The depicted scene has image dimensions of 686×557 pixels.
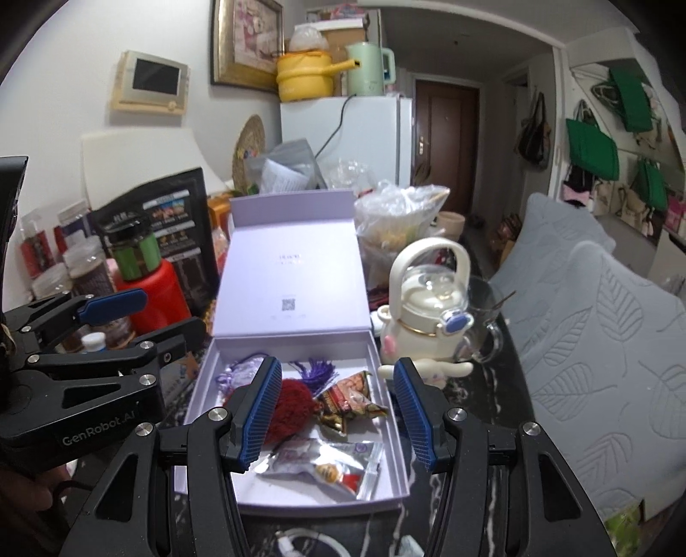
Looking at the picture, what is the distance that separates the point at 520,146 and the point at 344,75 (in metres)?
1.58

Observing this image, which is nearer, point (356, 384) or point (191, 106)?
point (356, 384)

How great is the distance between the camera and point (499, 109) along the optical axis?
2121mm

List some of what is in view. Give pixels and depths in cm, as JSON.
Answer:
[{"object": "white fridge", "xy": [364, 137], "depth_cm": 85.3}]

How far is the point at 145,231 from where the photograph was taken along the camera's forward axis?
0.28 meters

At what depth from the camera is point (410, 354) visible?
0.26m

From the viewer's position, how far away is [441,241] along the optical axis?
24.0 cm

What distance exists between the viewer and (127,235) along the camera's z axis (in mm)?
255

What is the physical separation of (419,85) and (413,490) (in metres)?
4.01

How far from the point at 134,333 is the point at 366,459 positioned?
34.5cm

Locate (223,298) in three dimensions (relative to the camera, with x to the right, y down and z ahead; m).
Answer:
(-0.172, 0.009, 0.372)

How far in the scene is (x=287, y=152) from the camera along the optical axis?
21.38 inches

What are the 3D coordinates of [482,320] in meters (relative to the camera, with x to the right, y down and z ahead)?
(0.186, 0.036, 0.301)

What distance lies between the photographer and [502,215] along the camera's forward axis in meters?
2.42

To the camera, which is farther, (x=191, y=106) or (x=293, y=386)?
(x=191, y=106)

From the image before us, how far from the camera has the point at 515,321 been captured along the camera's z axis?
619 millimetres

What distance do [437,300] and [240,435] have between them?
0.717 feet

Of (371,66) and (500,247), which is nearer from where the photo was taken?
(371,66)
